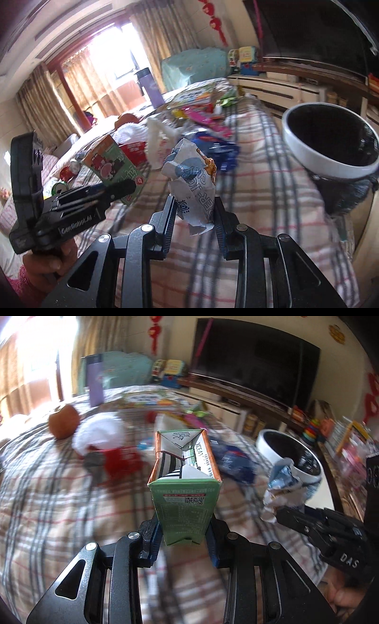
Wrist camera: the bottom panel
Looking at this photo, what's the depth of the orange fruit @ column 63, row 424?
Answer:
23.9 centimeters
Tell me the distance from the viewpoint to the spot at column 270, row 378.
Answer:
88.2 centimeters
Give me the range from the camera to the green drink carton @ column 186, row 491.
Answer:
6.9 centimeters
